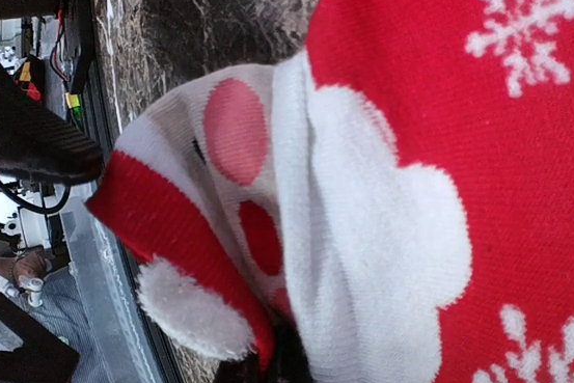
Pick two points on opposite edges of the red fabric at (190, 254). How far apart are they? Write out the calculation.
Real size ≈ 4.7 cm
Edge pixels: (105, 175), (272, 329)
Size in pixels = √((272 - 105)² + (329 - 175)²) = 227 px
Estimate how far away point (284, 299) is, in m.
0.073
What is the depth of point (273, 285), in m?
0.074
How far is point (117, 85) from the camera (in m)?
0.166
